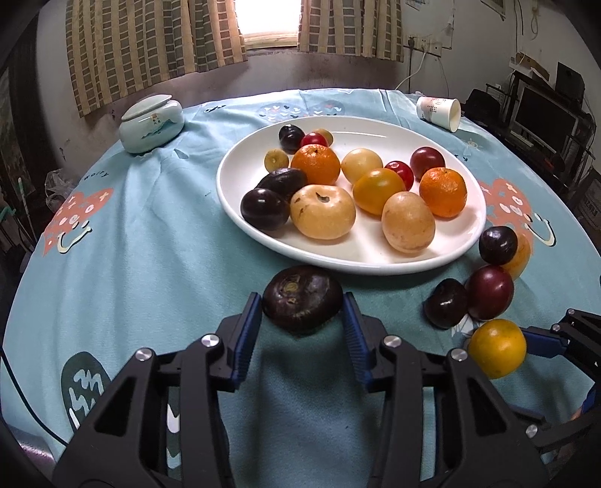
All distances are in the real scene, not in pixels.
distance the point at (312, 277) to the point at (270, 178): 8.2 centimetres
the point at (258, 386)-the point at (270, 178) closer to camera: The point at (258, 386)
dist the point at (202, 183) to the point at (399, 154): 23.6 centimetres
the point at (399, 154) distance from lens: 25.7 centimetres
